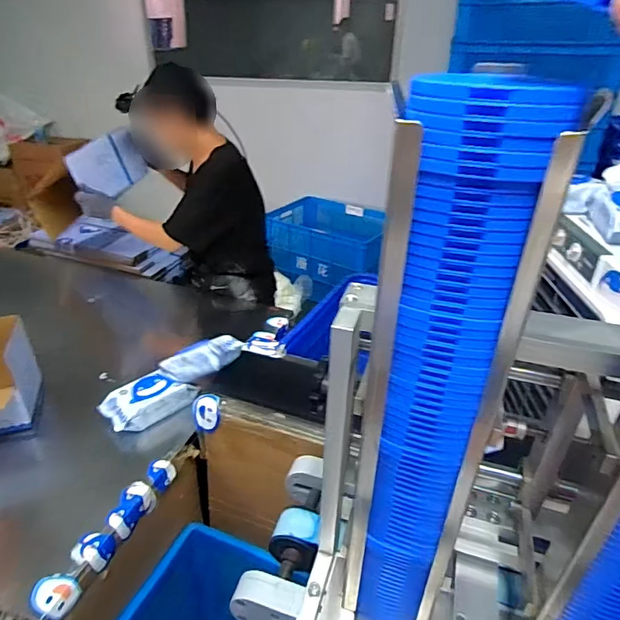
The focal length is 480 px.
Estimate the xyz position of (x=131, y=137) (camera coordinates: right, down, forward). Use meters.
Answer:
(-0.592, -0.570, 1.582)

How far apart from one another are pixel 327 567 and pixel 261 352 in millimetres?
667

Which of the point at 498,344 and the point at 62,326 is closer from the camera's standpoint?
the point at 498,344

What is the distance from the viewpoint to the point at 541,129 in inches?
11.00

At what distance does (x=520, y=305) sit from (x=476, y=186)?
0.292 feet

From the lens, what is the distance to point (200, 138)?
1663 mm

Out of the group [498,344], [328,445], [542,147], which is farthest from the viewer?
[328,445]

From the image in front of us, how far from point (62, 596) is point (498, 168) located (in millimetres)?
912

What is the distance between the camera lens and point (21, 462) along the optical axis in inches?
41.18

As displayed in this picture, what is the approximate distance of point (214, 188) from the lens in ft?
4.998

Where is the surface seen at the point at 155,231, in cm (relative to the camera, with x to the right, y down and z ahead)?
(-55.8, -28.1, 170.6)

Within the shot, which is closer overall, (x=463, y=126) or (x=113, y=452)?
(x=463, y=126)

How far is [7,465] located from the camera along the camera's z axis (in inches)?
40.71

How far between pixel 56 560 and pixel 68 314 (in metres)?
1.282

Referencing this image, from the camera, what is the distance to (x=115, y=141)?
64.98 inches

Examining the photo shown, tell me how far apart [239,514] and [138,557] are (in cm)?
27.2

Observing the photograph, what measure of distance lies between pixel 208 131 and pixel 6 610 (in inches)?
57.18

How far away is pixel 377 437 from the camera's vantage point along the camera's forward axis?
42.9cm

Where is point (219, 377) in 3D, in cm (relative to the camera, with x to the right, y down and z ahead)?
(-22.7, 16.8, 117.2)

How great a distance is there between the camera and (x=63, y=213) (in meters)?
1.834

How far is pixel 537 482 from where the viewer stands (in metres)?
0.567

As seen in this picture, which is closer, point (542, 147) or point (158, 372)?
point (542, 147)

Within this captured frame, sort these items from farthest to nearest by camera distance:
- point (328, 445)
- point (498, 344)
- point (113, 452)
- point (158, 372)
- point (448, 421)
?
point (158, 372) > point (113, 452) > point (328, 445) > point (448, 421) > point (498, 344)
